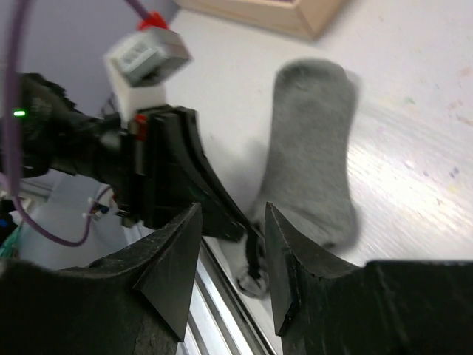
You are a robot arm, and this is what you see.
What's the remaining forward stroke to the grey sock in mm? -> about 79mm
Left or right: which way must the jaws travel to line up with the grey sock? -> right
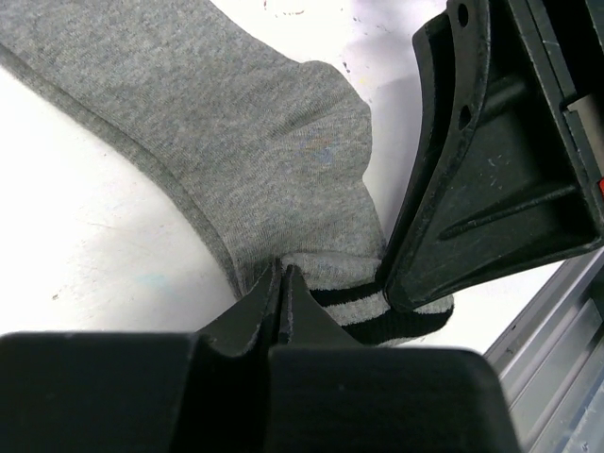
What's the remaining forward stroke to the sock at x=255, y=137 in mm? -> about 46mm
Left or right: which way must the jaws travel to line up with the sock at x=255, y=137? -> left
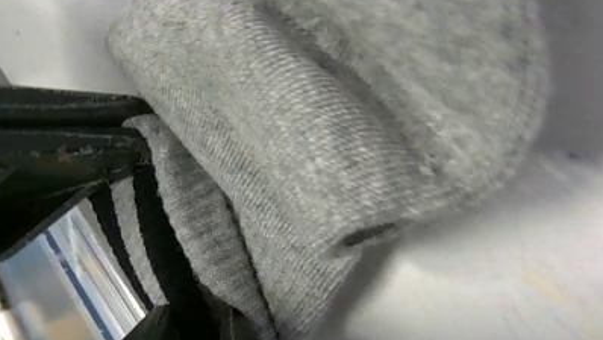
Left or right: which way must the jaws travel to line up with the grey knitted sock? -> right
